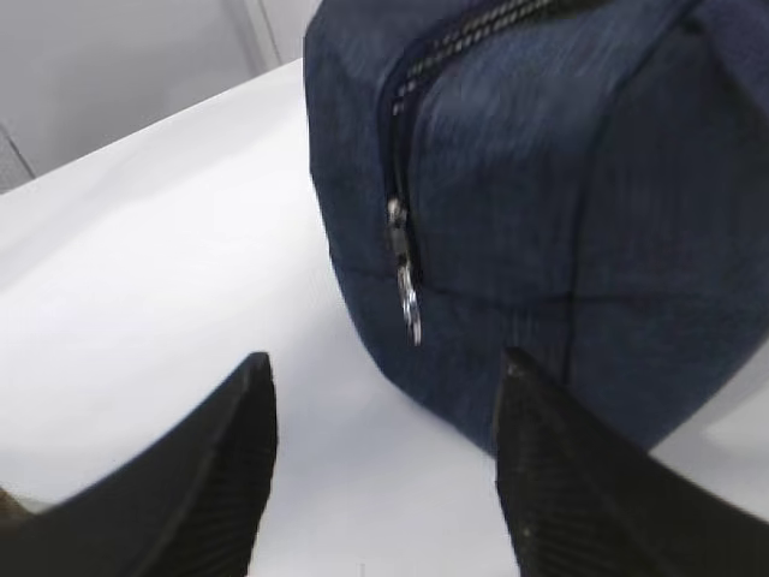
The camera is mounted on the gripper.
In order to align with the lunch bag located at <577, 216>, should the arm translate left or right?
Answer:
right
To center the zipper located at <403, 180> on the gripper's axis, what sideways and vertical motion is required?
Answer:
right: 8 millimetres / up: 22 millimetres
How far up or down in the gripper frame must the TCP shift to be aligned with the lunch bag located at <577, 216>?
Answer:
up: 22 millimetres
